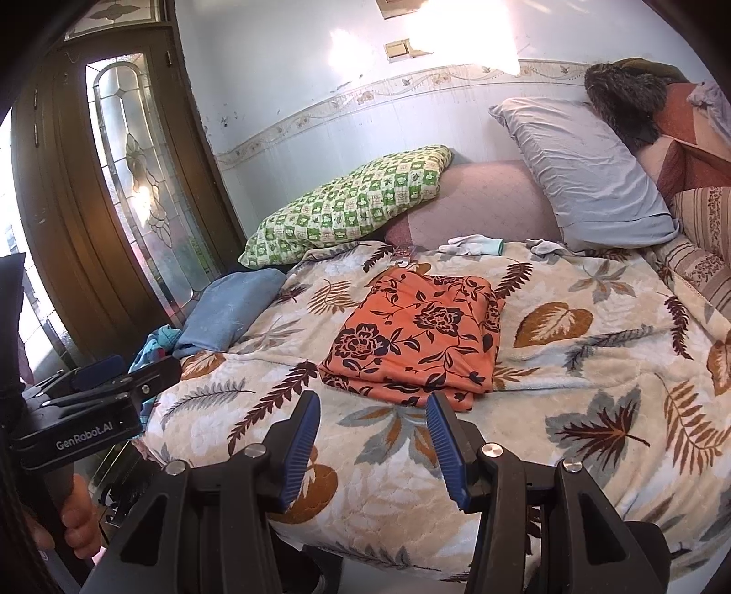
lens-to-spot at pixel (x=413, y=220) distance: 78 centimetres
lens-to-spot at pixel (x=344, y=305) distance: 64 centimetres
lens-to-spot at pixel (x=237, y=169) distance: 122 centimetres
